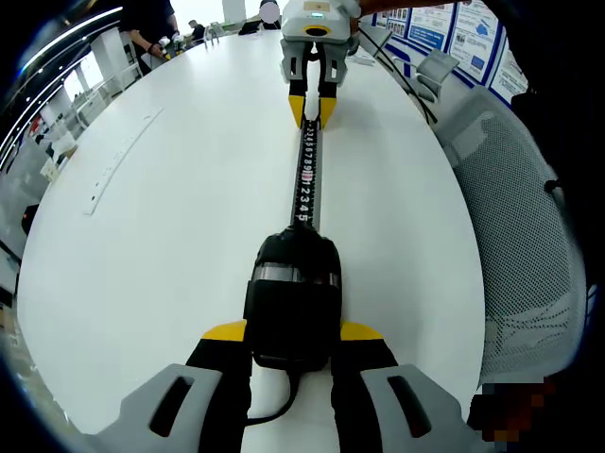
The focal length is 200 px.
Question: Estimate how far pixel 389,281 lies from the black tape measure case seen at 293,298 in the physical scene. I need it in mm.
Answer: 131

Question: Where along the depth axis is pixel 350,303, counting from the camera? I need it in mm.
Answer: 162

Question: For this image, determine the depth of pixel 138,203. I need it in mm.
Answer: 207

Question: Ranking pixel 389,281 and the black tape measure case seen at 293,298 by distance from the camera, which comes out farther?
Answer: pixel 389,281

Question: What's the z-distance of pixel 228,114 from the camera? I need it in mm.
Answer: 289

